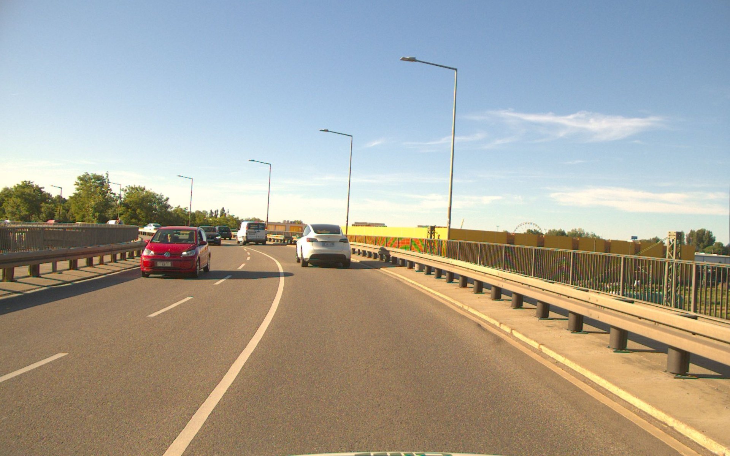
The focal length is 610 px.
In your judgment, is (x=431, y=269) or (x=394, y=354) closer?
(x=394, y=354)

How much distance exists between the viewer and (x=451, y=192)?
27.9 meters

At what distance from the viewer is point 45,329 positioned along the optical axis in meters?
8.74

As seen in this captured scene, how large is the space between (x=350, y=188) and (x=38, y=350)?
41262 mm

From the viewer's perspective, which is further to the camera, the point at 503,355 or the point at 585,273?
the point at 585,273

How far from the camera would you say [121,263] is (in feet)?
70.7

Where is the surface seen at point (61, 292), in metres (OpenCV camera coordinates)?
(-6.77, 1.43, 13.45)

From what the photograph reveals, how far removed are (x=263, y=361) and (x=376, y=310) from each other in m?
4.63

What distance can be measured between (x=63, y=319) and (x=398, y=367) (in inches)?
239

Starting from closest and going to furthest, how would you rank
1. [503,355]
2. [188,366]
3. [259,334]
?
[188,366], [503,355], [259,334]

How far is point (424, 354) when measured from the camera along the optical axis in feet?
24.2

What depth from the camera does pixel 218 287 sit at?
48.7 ft

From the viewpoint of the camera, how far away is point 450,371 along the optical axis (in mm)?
6549

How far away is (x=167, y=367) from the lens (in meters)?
6.52

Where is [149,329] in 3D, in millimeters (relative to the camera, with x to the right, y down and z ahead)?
(-3177, 1435, 8800)

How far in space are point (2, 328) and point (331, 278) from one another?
970cm

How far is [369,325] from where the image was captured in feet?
30.8

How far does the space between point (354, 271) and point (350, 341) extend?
12.4 m

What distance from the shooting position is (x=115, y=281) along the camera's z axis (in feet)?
52.6

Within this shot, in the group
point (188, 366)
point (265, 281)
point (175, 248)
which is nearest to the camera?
point (188, 366)

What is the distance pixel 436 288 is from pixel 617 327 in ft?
24.6

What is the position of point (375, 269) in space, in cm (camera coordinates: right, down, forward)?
(14, 151, 2134)

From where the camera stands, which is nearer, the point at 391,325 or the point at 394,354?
the point at 394,354
